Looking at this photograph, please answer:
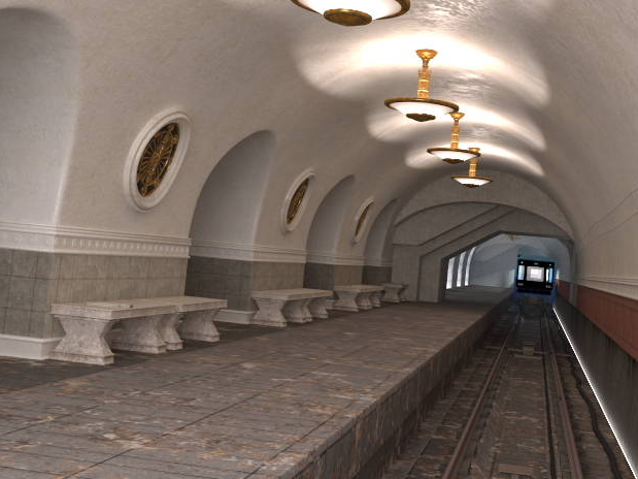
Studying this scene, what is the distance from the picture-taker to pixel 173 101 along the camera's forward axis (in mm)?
9916

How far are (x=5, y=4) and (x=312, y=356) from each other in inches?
215

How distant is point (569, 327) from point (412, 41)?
22774mm

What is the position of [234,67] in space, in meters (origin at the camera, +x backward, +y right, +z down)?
(-10.44, -0.96, -1.96)

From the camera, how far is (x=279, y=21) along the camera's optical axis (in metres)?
9.90

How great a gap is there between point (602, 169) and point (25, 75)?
7.60 m

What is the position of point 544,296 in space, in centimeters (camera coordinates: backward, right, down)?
(-4725, 1177, 299)

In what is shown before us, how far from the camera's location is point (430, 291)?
94.4 feet

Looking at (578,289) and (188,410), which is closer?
(188,410)

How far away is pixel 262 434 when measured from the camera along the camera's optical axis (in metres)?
6.01

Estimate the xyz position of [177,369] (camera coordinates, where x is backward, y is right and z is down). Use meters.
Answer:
(-8.73, -1.31, 1.20)

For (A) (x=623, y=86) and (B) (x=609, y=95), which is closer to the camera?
(A) (x=623, y=86)

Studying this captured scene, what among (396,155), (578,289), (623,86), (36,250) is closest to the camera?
(623,86)

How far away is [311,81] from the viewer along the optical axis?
40.6ft

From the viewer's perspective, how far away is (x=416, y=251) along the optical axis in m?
28.1

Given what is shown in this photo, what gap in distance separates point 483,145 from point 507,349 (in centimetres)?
655

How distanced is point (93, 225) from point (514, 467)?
494 centimetres

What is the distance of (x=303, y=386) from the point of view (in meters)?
8.25

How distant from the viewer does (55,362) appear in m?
8.49

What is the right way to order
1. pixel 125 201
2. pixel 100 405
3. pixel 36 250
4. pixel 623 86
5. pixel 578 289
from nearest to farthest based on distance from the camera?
pixel 100 405
pixel 623 86
pixel 36 250
pixel 125 201
pixel 578 289

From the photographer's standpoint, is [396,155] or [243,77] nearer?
[243,77]

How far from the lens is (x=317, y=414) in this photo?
6.89 metres

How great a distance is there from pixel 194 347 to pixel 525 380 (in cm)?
1104
